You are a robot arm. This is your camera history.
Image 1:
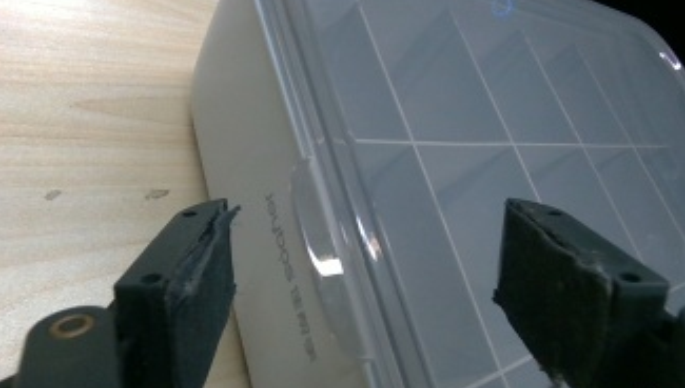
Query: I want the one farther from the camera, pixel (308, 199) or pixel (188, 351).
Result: pixel (308, 199)
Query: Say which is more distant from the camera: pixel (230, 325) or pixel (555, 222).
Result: pixel (230, 325)
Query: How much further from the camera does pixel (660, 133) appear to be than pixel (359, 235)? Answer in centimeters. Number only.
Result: 18.2
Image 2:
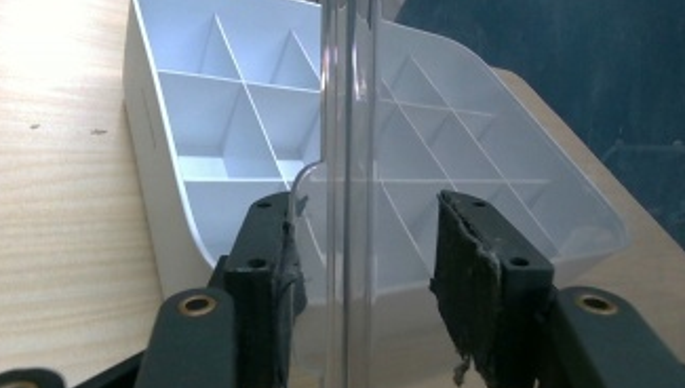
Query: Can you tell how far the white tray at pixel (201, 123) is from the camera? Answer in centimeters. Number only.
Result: 28.3
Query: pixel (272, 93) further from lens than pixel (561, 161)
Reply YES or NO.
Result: YES
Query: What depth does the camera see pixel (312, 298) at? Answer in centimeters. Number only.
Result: 8.7
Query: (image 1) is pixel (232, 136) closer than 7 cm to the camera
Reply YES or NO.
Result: NO
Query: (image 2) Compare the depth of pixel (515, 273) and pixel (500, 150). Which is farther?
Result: pixel (500, 150)
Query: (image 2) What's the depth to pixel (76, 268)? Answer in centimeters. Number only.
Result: 21.4
